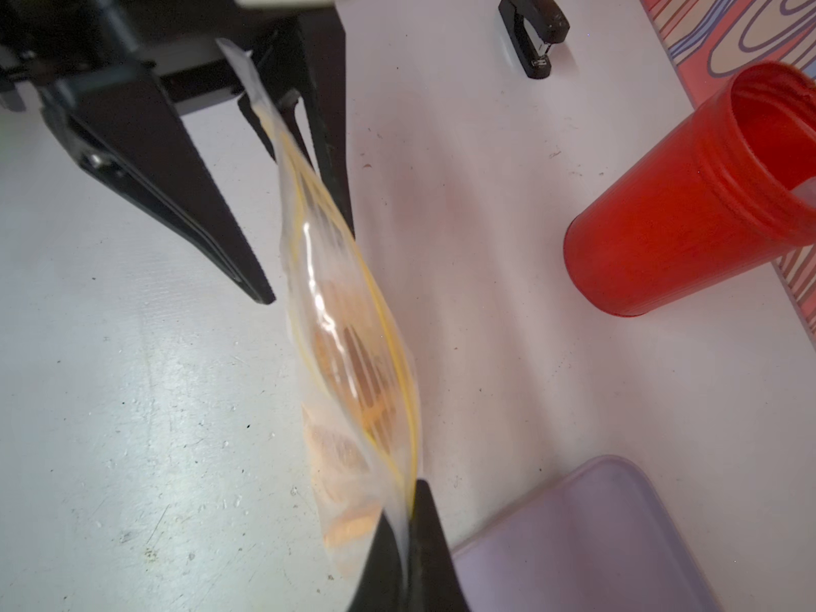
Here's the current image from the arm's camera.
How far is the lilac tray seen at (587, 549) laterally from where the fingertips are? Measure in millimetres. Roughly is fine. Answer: Right by 128 millimetres
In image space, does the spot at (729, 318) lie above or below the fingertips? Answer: Above
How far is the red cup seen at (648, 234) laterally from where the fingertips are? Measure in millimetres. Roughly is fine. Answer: Right by 164 millimetres
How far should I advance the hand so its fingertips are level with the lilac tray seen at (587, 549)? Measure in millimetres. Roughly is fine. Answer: 93 millimetres
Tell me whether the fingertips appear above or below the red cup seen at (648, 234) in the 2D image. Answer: Below
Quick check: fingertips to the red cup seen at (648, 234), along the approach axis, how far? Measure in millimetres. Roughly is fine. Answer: 178 millimetres
